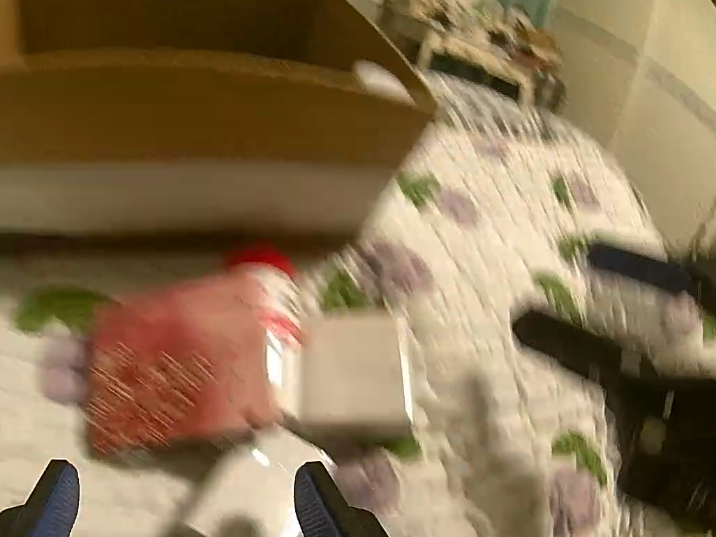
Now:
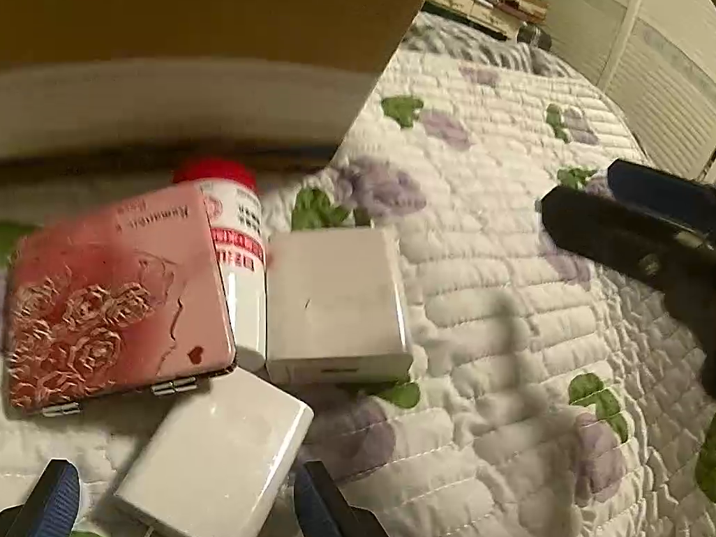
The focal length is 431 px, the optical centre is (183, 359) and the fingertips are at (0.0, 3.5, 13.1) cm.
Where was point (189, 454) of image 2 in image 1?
[234, 492]
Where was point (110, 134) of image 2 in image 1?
[173, 221]
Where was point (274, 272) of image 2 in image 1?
[308, 349]
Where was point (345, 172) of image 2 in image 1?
[365, 255]
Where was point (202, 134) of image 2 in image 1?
[248, 223]
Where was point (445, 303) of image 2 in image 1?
[445, 371]
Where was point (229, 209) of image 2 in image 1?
[274, 296]
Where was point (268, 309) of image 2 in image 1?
[302, 380]
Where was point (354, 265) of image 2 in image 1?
[372, 348]
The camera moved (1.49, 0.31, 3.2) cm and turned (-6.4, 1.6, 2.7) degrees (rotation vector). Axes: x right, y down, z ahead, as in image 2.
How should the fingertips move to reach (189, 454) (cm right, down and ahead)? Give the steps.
In image 1: (234, 492)
Lens distortion: too large to triangulate
Depth by eye ≈ 11.5 cm
Right of the camera = (x − centre x) × depth / focal length = (189 − 183) × 11.5 / 431 = 0.2 cm
Down from the camera = (y − centre y) × depth / focal length = (454 − 359) × 11.5 / 431 = 2.5 cm
Offset = (right, down, depth) − fingertips = (0.2, 2.5, 11.5) − (0.0, 3.5, 13.1) = (0.2, -1.0, -1.6) cm
Between the fingers? maybe
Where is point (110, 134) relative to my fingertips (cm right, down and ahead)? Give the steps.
In image 1: (173, 221)
Lens distortion: too large to triangulate
Depth by eye ≈ 14.6 cm
Right of the camera ≈ -2.8 cm
Down from the camera ≈ -8.6 cm
Offset = (right, down, depth) − fingertips = (-2.8, -8.6, 14.6) − (0.0, 3.5, 13.1) = (-2.8, -12.1, 1.5) cm
Between the fingers? no
